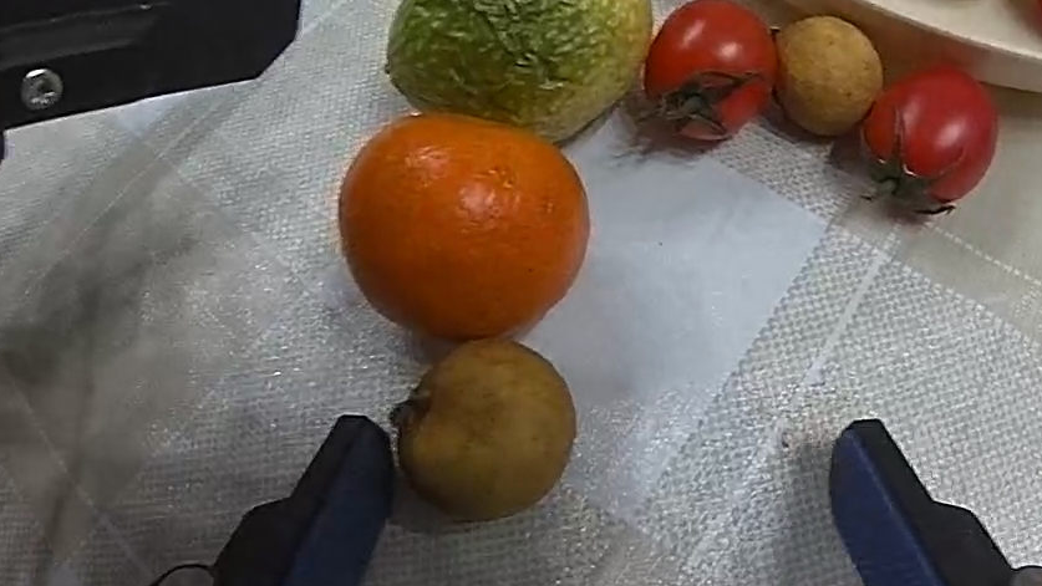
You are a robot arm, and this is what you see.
Looking from the camera, where would a wedge on the rough green citrus stop it from drifting sideways into the small brown fruit seen at [828, 75], right or left?
right
Between the rough green citrus and the small brown fruit seen at [828, 75], which would min() with key set to pixel x return, the small brown fruit seen at [828, 75] or the rough green citrus?
the rough green citrus
